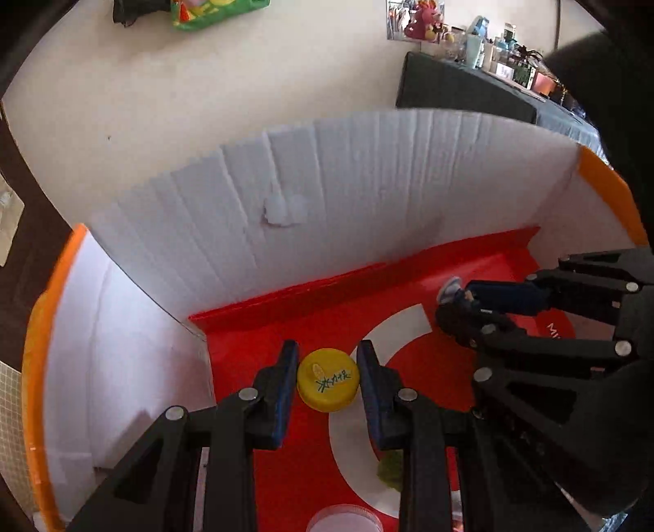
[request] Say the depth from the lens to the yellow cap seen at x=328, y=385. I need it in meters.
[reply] It's roughly 0.104m from the lens.
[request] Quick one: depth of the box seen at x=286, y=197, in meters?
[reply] Roughly 0.090m from the viewpoint.
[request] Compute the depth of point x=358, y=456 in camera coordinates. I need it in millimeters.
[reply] The depth is 106mm.
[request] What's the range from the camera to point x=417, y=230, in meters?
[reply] 0.123m or so.
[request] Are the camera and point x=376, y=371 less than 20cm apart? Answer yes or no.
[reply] Yes.
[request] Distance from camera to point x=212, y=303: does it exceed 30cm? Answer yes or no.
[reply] No.
